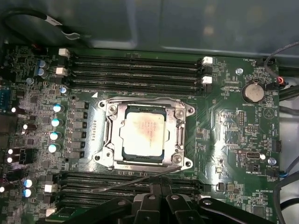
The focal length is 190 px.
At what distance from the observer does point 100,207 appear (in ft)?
0.324

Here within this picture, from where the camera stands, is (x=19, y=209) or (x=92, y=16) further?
(x=19, y=209)

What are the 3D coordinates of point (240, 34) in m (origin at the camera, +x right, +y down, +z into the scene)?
(0.084, -0.072, 0.167)

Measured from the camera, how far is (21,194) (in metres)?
0.192

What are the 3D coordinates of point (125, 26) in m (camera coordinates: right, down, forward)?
(-0.023, -0.081, 0.169)

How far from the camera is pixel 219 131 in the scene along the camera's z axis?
0.651ft

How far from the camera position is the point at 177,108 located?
0.643 feet

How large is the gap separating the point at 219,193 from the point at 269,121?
0.095 meters

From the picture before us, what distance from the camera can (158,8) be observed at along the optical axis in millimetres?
140

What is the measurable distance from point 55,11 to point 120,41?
0.065 m

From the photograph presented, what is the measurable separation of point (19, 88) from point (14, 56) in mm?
38

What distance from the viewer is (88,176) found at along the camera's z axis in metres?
0.192

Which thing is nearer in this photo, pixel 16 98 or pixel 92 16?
pixel 92 16

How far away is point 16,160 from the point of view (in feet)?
0.615

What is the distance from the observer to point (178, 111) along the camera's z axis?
19.5cm

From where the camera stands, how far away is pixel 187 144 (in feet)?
0.647

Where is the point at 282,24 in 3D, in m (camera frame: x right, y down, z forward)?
(0.108, -0.073, 0.149)

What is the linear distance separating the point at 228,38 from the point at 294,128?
135 mm

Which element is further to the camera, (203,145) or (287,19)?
(203,145)

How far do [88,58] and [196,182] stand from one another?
6.92 inches

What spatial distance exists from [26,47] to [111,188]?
185mm
